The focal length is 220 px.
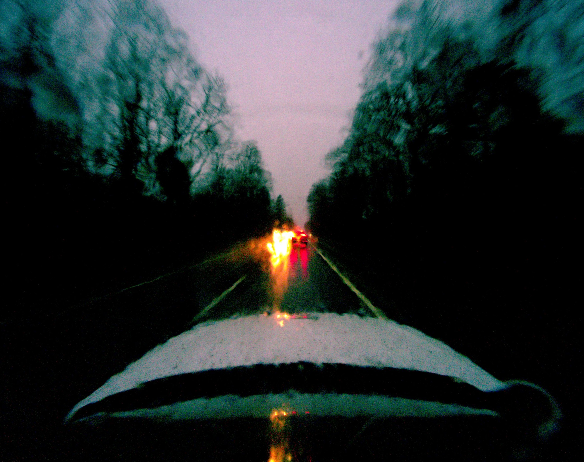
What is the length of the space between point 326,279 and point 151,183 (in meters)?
15.5

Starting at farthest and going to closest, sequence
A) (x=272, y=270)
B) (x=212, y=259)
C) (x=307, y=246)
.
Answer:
(x=307, y=246) → (x=212, y=259) → (x=272, y=270)

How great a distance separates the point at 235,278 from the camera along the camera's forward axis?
6984 millimetres

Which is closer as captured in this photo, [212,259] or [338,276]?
[338,276]

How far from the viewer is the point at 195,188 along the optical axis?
26646 millimetres

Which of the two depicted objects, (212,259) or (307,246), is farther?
(307,246)

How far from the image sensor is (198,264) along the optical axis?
439 inches

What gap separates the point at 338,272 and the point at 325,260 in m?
3.85

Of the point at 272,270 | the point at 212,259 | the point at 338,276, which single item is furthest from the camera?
the point at 212,259

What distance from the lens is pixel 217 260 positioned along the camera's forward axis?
13.2 meters

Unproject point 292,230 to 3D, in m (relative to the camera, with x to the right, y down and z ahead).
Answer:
(-0.35, 0.09, 21.14)

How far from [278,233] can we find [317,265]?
113ft

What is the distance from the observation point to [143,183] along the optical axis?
52.7 feet

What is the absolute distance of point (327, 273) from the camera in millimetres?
7612

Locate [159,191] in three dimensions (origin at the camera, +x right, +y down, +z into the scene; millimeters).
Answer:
(-12589, -3429, 20134)

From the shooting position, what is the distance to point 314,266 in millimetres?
9587

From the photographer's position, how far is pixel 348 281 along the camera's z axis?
6.51 meters

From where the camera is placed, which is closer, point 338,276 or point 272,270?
point 338,276

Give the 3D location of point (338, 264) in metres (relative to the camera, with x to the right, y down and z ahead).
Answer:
(1.94, 1.57, 10.03)

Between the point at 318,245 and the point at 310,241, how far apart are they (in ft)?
2.71

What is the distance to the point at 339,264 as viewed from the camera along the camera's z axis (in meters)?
9.99

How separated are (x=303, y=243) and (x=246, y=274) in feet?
45.6

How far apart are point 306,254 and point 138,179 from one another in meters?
14.7
